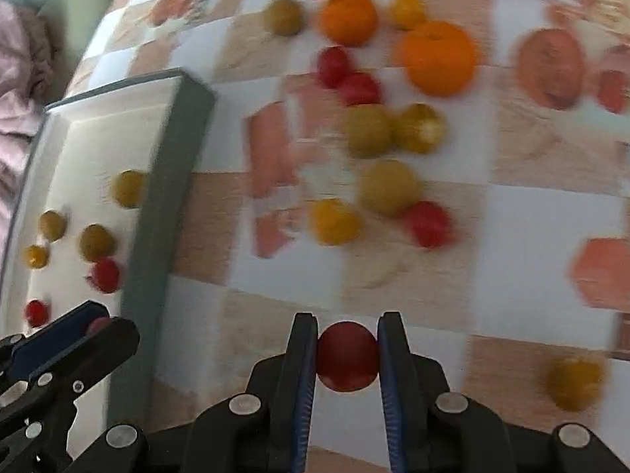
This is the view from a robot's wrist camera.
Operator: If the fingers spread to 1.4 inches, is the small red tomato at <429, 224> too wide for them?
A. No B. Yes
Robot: A
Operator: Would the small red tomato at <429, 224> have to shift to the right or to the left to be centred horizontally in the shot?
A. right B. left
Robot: B
